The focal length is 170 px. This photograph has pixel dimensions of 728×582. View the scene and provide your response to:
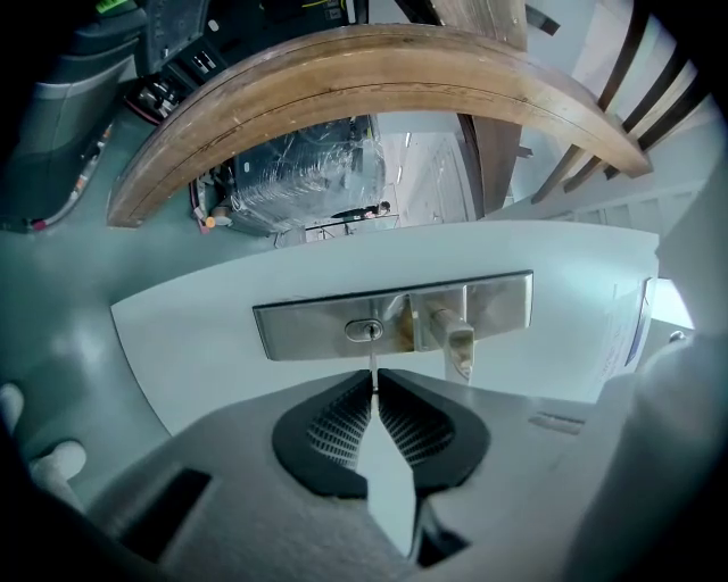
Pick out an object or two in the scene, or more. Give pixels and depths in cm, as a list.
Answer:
- keyhole [364, 331]: 16.1 cm
- steel lock plate [306, 332]: 16.9 cm

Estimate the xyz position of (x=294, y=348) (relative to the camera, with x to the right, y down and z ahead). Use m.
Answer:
(-0.077, 0.064, 0.174)

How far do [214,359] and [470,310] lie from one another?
1.085 ft

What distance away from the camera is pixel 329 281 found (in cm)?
16.1

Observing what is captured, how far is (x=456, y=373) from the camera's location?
11.8cm

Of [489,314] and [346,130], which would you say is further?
[346,130]

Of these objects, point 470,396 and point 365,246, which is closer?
point 470,396

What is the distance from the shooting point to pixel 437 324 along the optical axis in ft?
0.462

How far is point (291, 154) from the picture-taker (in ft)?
2.147

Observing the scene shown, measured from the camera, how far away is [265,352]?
0.589 feet

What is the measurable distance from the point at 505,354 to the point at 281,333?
268 millimetres

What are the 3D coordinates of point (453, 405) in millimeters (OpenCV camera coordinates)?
(38, 50, 61)

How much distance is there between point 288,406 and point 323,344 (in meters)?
0.107

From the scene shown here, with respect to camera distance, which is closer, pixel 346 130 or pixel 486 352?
pixel 486 352

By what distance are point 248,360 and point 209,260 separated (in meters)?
1.104

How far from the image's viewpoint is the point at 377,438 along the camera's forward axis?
197 mm

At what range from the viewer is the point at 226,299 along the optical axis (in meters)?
0.170

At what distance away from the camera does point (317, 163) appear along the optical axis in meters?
0.672
